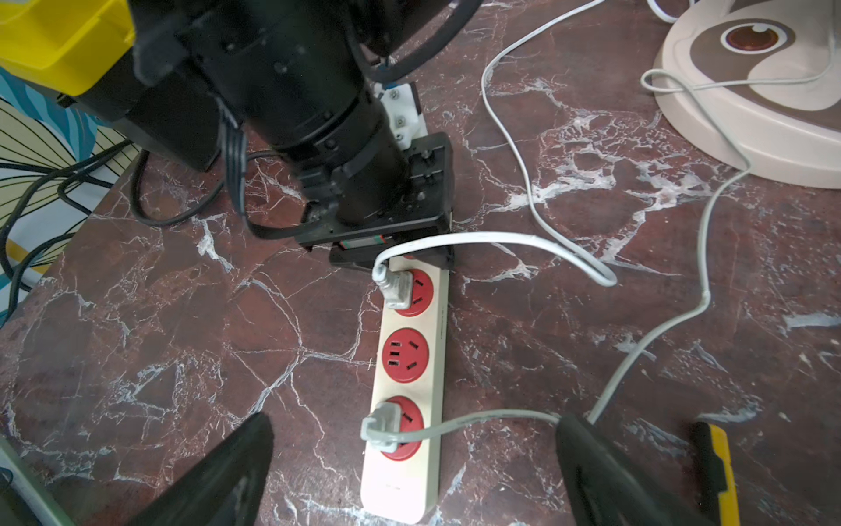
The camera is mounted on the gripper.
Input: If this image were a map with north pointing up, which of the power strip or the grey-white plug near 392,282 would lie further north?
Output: the grey-white plug
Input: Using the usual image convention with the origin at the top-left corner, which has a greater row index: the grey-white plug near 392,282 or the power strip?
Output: the power strip
